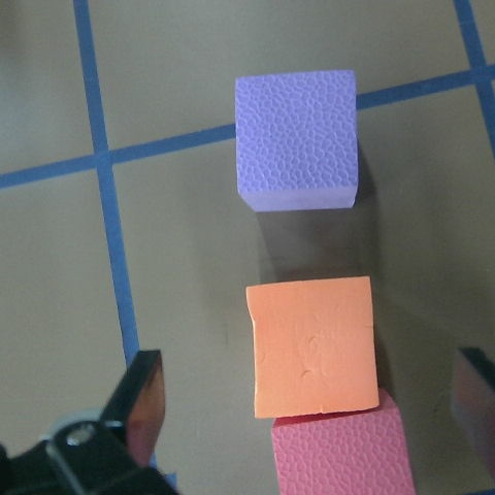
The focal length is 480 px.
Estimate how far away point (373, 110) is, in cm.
29.6
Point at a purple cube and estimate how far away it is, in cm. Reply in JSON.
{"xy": [297, 139], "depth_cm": 23.5}
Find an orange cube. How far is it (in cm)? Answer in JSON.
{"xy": [312, 325], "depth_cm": 22.2}
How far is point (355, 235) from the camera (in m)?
0.289
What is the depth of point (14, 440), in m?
0.297
